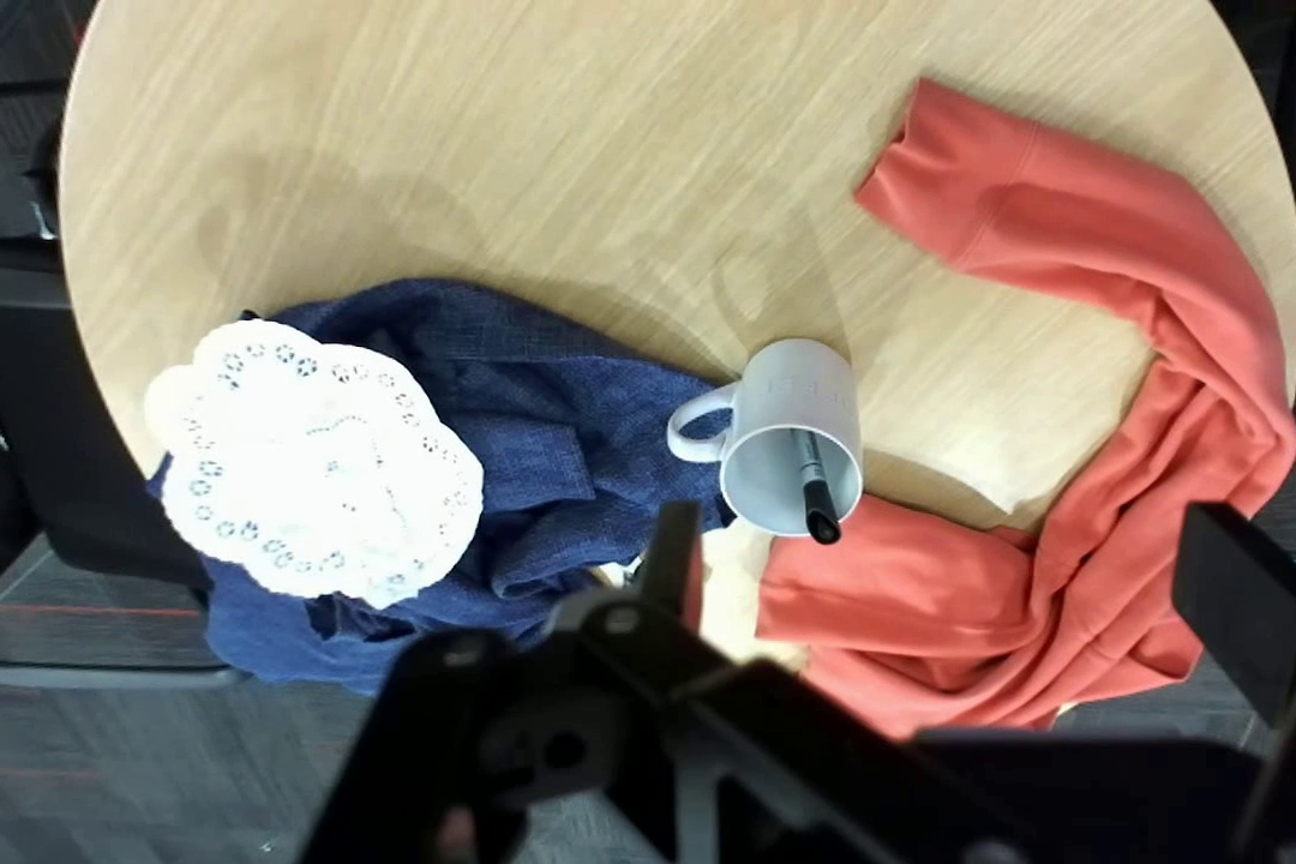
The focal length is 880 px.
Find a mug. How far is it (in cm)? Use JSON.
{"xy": [797, 390], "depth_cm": 55.4}
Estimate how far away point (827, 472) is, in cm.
58.5
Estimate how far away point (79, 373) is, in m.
1.04
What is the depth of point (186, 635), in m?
2.22
